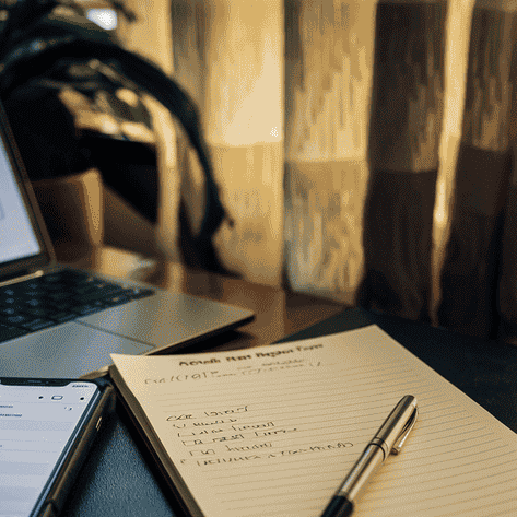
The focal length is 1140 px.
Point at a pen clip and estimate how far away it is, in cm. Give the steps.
Pixel: (404, 432)
Edges: (392, 454), (418, 407)
Span in pixels = √((418 - 392)² + (454 - 407)²) = 54 px
Physical span ≈ 2.4 cm
Distance = focal length · physical span / span in pixels = 1140 · 2.4 / 54 = 50.7 cm
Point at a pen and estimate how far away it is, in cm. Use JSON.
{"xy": [359, 478], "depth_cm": 48.3}
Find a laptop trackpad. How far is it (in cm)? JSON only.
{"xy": [13, 362], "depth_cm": 64.5}
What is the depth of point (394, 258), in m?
0.831
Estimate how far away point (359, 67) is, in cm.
81.1
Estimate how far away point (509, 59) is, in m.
0.735
